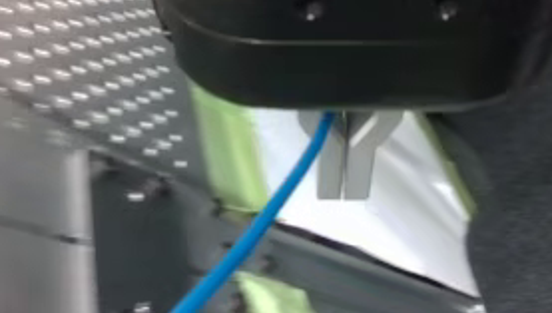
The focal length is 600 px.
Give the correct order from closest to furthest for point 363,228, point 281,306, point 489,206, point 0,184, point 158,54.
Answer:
point 0,184, point 281,306, point 158,54, point 363,228, point 489,206

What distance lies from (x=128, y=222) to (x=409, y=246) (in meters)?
0.30

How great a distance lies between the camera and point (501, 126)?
81.8cm

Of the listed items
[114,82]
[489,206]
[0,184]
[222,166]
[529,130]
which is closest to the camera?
[0,184]

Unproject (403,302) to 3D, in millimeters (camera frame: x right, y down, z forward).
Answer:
(96, 110, 455)

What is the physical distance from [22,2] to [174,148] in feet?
0.36

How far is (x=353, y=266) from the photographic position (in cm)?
42.9

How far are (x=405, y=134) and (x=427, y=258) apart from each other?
0.745ft

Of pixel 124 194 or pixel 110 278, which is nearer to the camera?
pixel 110 278

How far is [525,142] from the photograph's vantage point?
0.77 meters

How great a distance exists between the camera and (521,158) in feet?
2.52

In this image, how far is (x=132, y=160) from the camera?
313 millimetres

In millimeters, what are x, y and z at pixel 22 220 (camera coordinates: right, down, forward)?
(-99, 25, 243)

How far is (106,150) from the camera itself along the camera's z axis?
304 mm

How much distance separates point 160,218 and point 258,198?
93 mm

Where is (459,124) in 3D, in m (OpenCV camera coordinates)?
(0.269, -0.047, 0.879)

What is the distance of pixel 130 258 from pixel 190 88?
16.1 cm

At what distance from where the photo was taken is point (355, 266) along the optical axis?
43.1cm

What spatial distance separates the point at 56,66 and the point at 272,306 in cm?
16.5

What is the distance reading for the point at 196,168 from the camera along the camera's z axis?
1.147 feet

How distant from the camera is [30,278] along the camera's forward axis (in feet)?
0.76

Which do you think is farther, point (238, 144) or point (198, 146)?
point (238, 144)

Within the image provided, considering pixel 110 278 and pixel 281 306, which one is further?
pixel 281 306
